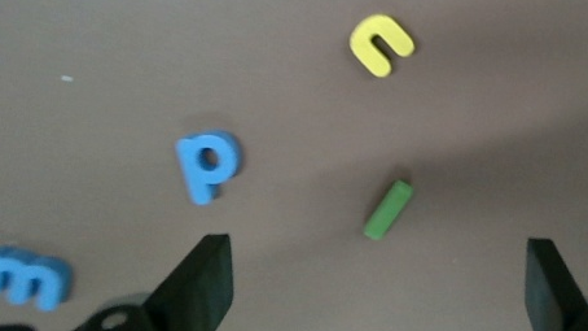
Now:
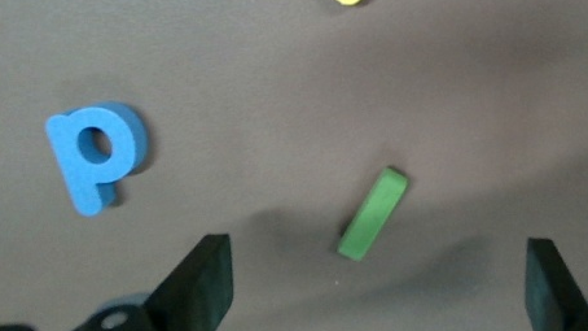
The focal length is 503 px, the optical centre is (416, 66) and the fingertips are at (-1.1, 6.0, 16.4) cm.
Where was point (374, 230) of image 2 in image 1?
[389, 221]
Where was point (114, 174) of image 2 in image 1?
[218, 178]
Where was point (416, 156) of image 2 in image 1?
[419, 172]
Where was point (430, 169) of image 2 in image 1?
[428, 181]
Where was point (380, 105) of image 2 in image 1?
[396, 139]
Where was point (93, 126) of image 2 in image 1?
[207, 147]
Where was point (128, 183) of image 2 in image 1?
[227, 184]
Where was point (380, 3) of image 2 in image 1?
[400, 73]
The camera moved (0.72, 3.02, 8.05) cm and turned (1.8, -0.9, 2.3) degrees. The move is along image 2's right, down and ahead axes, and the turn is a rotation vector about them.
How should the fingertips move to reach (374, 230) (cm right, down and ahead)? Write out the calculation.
Match in image 1: (389, 221)
Lens distortion: small
Without the rotation = (389, 221) rotated by (-1.8, 0.9, -2.3) degrees = (403, 239)
Disparity in x = 403 − 374 = 29 px
Pixels from centre = 403 − 416 = -13 px
Depth = (focal length × move right − pixels from centre × move ahead) ÷ disparity = (503 × 0.72 − (-13) × 8.05) ÷ 29 = (362.16 − (-104.65)) ÷ 29 = 466.81 ÷ 29 = 16.1 cm
Right of the camera = (x − centre x) × depth ÷ focal length = (374 − 416) × 16.1 ÷ 503 = -1.3 cm
Down from the camera = (y − centre y) × depth ÷ focal length = (230 − 66) × 16.1 ÷ 503 = 5.2 cm
From the fingertips = (right, down, depth) − fingertips = (-1.3, 5.2, 16.1) − (-1.1, 6.0, 16.4) = (-0.2, -0.8, -0.3) cm
Would closing now pinch that exact spot? yes
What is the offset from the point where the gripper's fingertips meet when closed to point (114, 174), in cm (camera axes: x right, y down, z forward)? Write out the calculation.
Match in image 1: (218, 178)
Lens distortion: small
Without the rotation = (218, 178) rotated by (-1.8, 0.9, -2.3) degrees = (231, 202)
Disparity in x = 231 − 114 = 117 px
Pixels from centre = 231 − 416 = -185 px
Depth = (focal length × move right − pixels from centre × move ahead) ÷ disparity = (503 × 0.72 − (-185) × 8.05) ÷ 117 = (362.16 − (-1489.25)) ÷ 117 = 1851.41 ÷ 117 = 15.8 cm
Right of the camera = (x − centre x) × depth ÷ focal length = (114 − 416) × 15.8 ÷ 503 = -9.5 cm
Down from the camera = (y − centre y) × depth ÷ focal length = (174 − 66) × 15.8 ÷ 503 = 3.4 cm
From the fingertips = (right, down, depth) − fingertips = (-9.5, 3.4, 15.8) − (-1.1, 6.0, 16.4) = (-8.4, -2.6, -0.6) cm
Would closing now pinch that exact spot? no
